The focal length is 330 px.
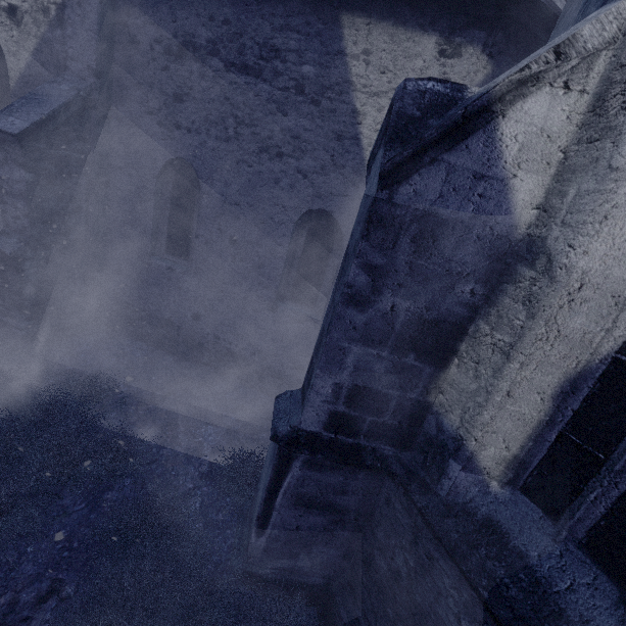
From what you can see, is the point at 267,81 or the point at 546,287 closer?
the point at 546,287

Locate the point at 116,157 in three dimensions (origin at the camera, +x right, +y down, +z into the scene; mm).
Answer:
(-3855, -3053, 6399)

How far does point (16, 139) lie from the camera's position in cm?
495

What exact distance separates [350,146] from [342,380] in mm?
4036

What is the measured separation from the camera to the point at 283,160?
560cm

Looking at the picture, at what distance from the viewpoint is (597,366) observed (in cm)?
223

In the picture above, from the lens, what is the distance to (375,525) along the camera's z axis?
11.2ft

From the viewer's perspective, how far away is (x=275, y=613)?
3567 mm

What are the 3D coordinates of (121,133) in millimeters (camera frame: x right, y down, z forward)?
(-3667, -3434, 6214)

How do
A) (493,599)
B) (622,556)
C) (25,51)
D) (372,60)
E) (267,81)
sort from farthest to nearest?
(25,51)
(267,81)
(372,60)
(493,599)
(622,556)

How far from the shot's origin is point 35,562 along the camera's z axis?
364cm

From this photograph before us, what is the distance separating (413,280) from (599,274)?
44.6 inches

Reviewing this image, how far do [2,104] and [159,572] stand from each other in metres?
9.07

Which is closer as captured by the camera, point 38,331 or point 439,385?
point 439,385

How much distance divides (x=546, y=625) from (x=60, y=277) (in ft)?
27.1

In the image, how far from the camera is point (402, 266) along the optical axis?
2515 mm

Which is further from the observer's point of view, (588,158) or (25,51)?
(25,51)

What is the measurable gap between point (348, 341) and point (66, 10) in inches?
289

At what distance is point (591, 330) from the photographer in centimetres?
217

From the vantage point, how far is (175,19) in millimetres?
5342

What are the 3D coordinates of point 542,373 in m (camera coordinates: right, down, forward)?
(1.62, 0.42, 2.31)

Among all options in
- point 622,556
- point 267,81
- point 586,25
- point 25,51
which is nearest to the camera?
point 586,25

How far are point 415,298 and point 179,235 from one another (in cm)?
574
